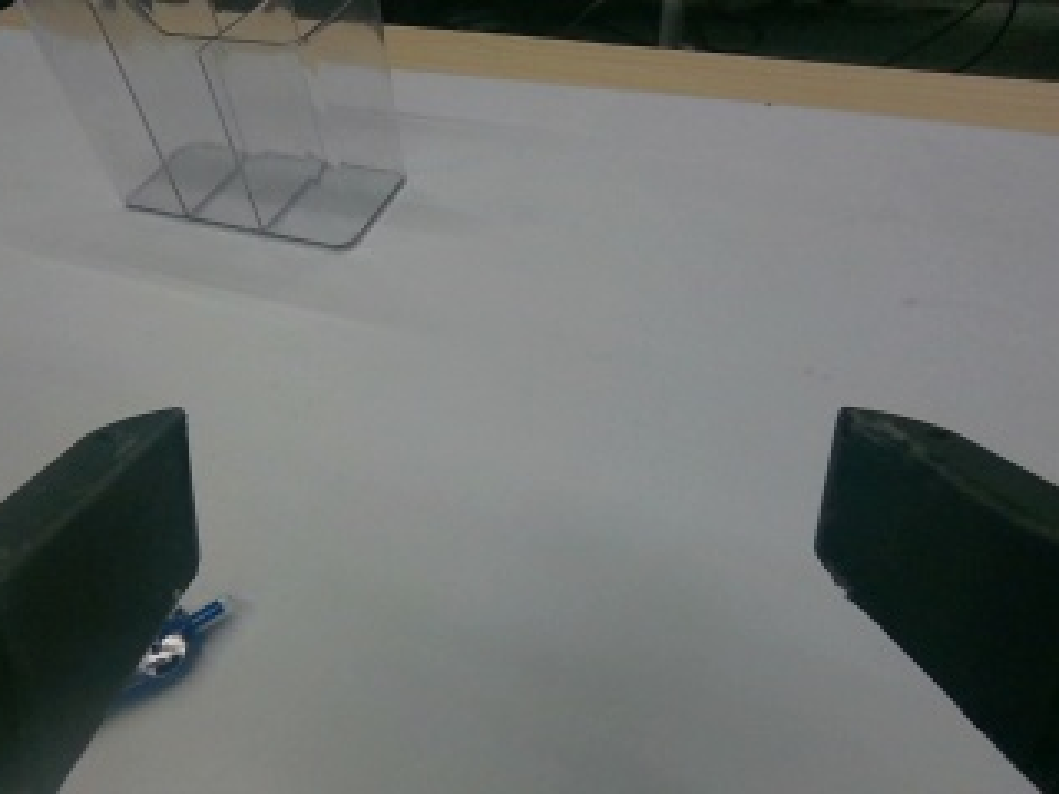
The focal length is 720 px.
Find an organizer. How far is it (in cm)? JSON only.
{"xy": [226, 94], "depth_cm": 25.8}
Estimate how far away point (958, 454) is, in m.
0.071
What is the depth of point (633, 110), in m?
0.346
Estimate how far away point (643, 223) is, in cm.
29.1
